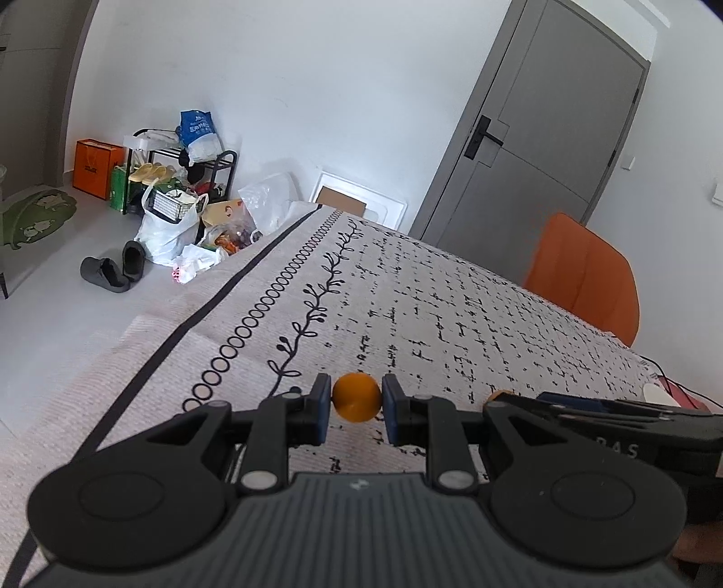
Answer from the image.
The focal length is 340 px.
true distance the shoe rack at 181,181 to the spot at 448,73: 1.44 meters
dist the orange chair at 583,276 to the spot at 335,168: 1.27 meters
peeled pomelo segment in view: 0
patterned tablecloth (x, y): 452,307
